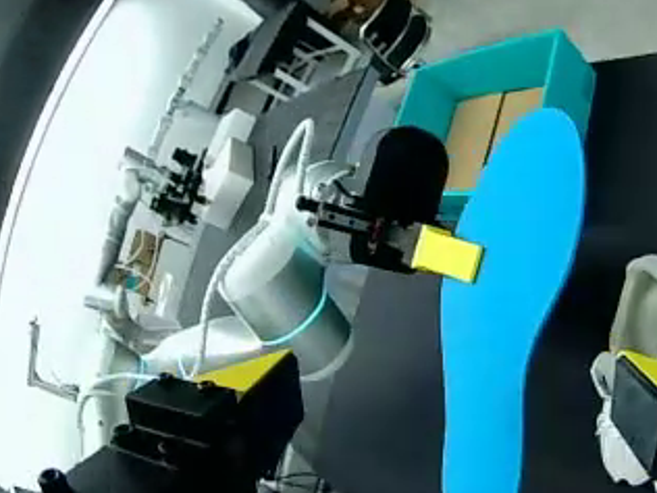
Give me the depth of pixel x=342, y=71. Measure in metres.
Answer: about 3.698 metres
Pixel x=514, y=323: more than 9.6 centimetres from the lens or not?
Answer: yes
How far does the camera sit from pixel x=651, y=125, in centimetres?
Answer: about 50.7 centimetres
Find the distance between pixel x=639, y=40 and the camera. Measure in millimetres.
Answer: about 1300 millimetres
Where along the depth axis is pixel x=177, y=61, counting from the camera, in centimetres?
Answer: about 441.1 centimetres
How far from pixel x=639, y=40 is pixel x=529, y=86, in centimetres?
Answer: about 113.8 centimetres
